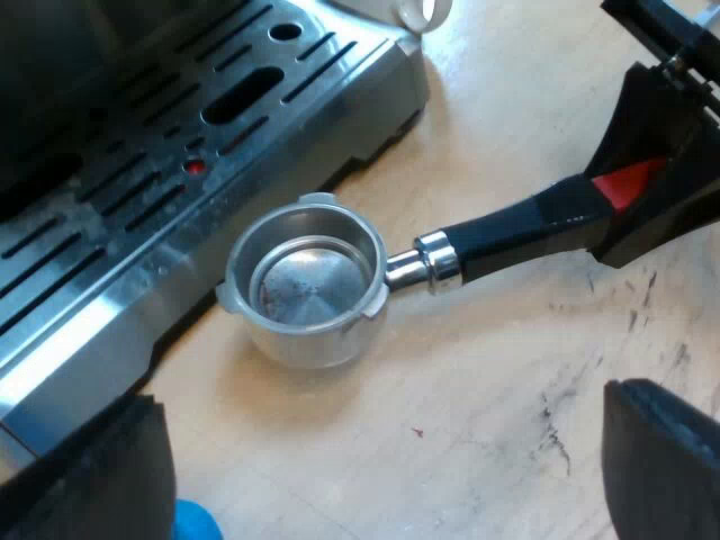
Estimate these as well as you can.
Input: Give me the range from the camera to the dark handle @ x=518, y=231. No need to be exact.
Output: Its depth is about 282 mm.
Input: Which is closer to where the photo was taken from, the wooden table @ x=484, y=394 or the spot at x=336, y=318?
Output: It's the spot at x=336, y=318.
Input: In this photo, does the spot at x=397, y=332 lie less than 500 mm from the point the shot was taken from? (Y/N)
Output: Y
